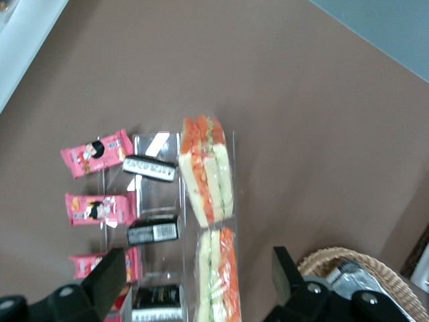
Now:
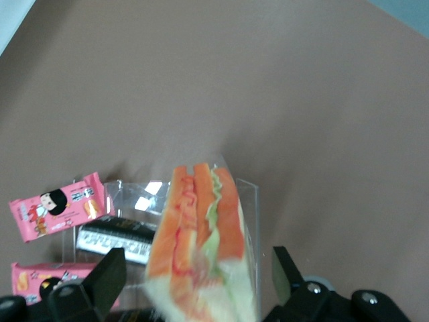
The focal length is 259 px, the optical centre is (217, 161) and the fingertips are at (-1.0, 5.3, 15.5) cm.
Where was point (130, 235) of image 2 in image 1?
[155, 161]
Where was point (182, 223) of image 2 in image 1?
[194, 137]
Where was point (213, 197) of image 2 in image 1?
[209, 128]
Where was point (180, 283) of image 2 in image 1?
[195, 158]
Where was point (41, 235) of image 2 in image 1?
[86, 173]
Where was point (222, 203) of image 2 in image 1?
[214, 130]
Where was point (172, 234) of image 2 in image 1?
[190, 141]
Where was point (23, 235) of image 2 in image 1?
[74, 173]
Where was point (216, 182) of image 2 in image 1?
[210, 123]
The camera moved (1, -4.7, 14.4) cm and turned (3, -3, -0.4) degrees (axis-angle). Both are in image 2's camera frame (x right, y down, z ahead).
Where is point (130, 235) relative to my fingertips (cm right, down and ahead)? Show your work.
Same point in image 1: (155, 161)
Lens distortion: small
With the camera's turn undone = (155, 161) rotated by (-3, 3, 0.4) degrees = (169, 174)
Shift in y = 174 − 235 = -61 px
Pixels from centre = 174 − 161 = 13 px
Depth = (focal length × move down − pixels from centre × move ahead) / shift = (259 × (-4.7) − 13 × 14.4) / (-61) = (-1217.3 − 187.2) / (-61) = -1404.5 / (-61) = 23.0 cm
Right of the camera = (x − centre x) × depth / focal length = (130 − 217) × 23.0 / 259 = -7.7 cm
Down from the camera = (y − centre y) × depth / focal length = (235 − 161) × 23.0 / 259 = 6.6 cm
From the fingertips = (right, down, depth) − fingertips = (-7.7, 6.6, 23.0) − (-1.0, 5.3, 15.5) = (-6.7, 1.3, 7.5) cm
Would the fingertips close on that exact spot? no
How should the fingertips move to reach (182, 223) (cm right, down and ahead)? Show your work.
Same point in image 1: (194, 137)
Lens distortion: small
With the camera's turn undone = (194, 137) rotated by (-3, 3, 0.4) degrees = (208, 151)
Shift in y = 151 − 223 = -72 px
Pixels from centre = 151 − 161 = -10 px
Depth = (focal length × move down − pixels from centre × move ahead) / shift = (259 × (-4.7) − (-10) × 14.4) / (-72) = (-1217.3 − (-144)) / (-72) = -1073.3 / (-72) = 14.9 cm
Right of the camera = (x − centre x) × depth / focal length = (182 − 217) × 14.9 / 259 = -2.0 cm
Down from the camera = (y − centre y) × depth / focal length = (223 − 161) × 14.9 / 259 = 3.6 cm
From the fingertips = (right, down, depth) − fingertips = (-2.0, 3.6, 14.9) − (-1.0, 5.3, 15.5) = (-1.0, -1.7, -0.6) cm
Would the fingertips close on that exact spot? maybe
